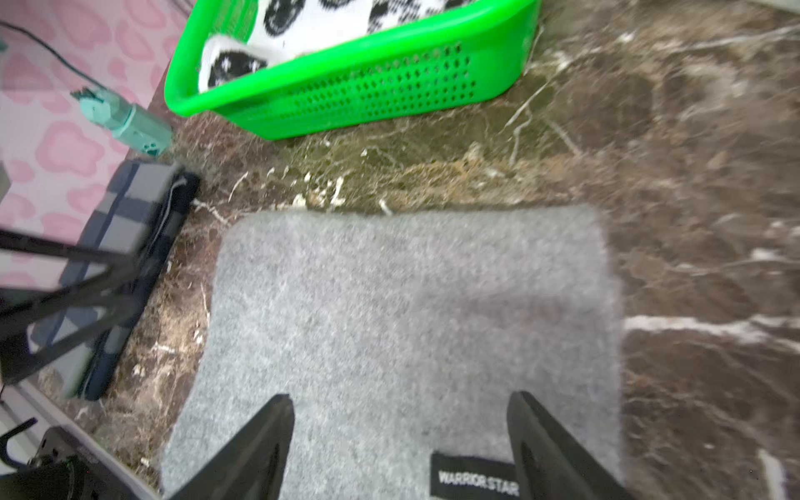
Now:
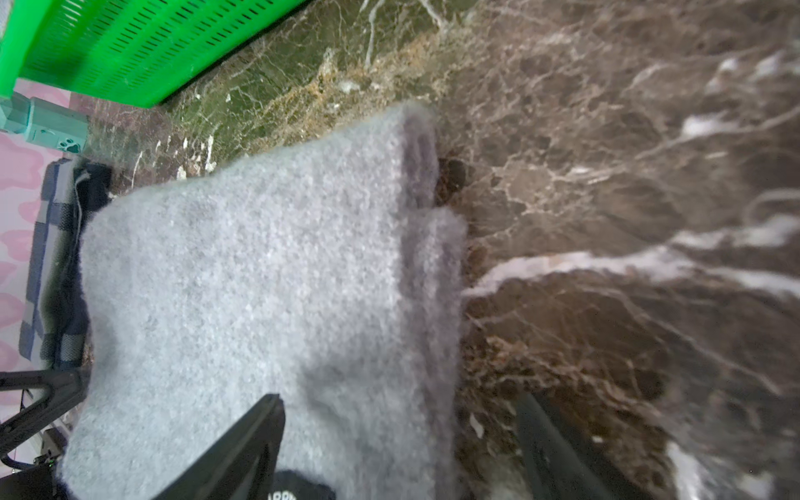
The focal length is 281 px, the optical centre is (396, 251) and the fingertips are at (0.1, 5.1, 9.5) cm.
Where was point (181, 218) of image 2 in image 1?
[371, 245]
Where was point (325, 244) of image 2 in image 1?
[546, 285]
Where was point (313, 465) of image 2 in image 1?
[496, 450]
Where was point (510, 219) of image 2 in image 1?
[634, 289]
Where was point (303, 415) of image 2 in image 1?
[496, 408]
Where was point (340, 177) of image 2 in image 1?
[553, 244]
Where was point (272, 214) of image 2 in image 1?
[484, 258]
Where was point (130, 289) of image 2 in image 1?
[275, 292]
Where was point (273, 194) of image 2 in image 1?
[484, 244]
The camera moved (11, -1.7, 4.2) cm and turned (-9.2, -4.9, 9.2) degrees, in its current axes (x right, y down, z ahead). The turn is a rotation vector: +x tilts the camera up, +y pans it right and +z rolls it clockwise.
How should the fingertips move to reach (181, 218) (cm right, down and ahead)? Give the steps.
In image 1: (371, 245)
Lens distortion: small
With the camera's turn undone = (371, 245) rotated by (9.2, 4.9, -9.2) degrees = (391, 202)
Parallax in x = 391 − 181 = 210 px
Pixels from centre = 391 − 396 = -5 px
Depth = (focal length × move right − pixels from centre × move ahead) / parallax = (281 × 11 − (-5) × 4.2) / 210 = (3091 − (-21)) / 210 = 3112 / 210 = 14.8 cm
Right of the camera ≈ -11.4 cm
Down from the camera ≈ -1.6 cm
Offset = (right, down, depth) − fingertips = (-11.4, -1.6, 14.8) − (0.1, 5.1, 9.5) = (-11.5, -6.7, 5.3) cm
If I closed now, would that point be between the fingertips? no
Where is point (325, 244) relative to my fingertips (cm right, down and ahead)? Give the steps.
In image 1: (546, 285)
Lens distortion: small
With the camera's turn undone = (546, 285) rotated by (9.2, 4.9, -9.2) degrees = (579, 213)
Parallax in x = 579 − 325 = 254 px
Pixels from centre = 579 − 396 = 183 px
Depth = (focal length × move right − pixels from centre × move ahead) / parallax = (281 × 11 − 183 × 4.2) / 254 = (3091 − 768.6) / 254 = 2322.4 / 254 = 9.1 cm
Right of the camera = (x − centre x) × depth / focal length = (325 − 396) × 9.1 / 281 = -2.3 cm
Down from the camera = (y − centre y) × depth / focal length = (244 − 251) × 9.1 / 281 = -0.2 cm
Offset = (right, down, depth) − fingertips = (-2.3, -0.2, 9.1) − (0.1, 5.1, 9.5) = (-2.4, -5.3, -0.4) cm
If I closed now, would that point be between the fingertips? no
